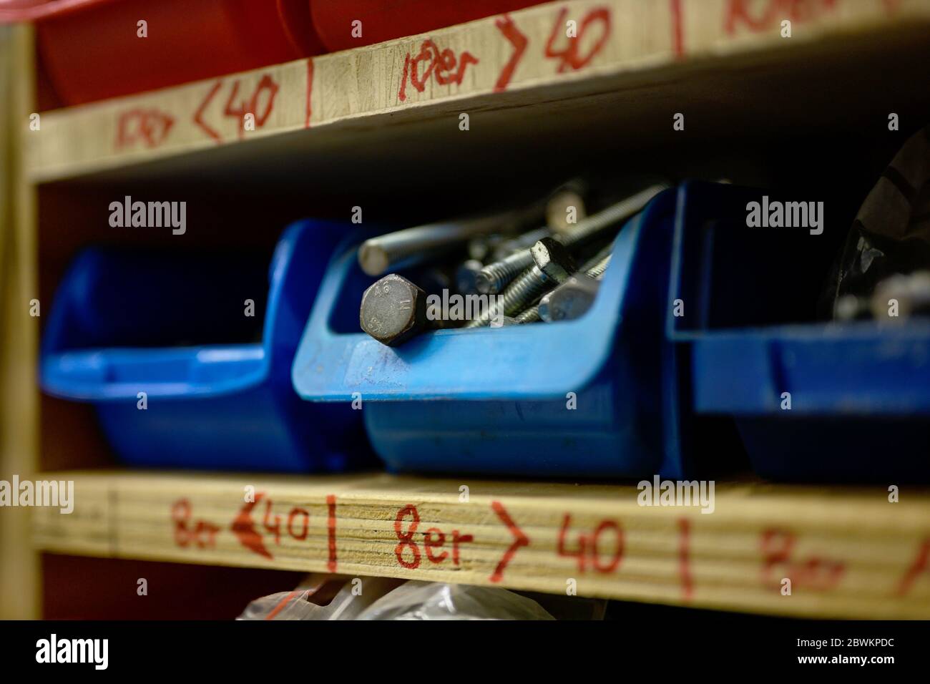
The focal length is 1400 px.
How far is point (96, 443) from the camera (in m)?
0.455
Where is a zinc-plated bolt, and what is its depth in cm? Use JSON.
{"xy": [569, 239], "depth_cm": 38.7}
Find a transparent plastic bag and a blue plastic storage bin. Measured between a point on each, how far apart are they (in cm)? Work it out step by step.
Transparent plastic bag: pixel (390, 600), depth ≈ 38.6 cm
Blue plastic storage bin: pixel (514, 378), depth ≈ 34.0 cm
Gap in the image plane ≈ 7.0 cm
Depth gap = 38.6 − 34.0 = 4.6 cm
Straight-line distance = √(gap in the image plane² + depth gap²) = √(7.0² + 4.6²) = 8.4 cm
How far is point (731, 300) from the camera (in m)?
0.341
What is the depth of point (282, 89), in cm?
37.7
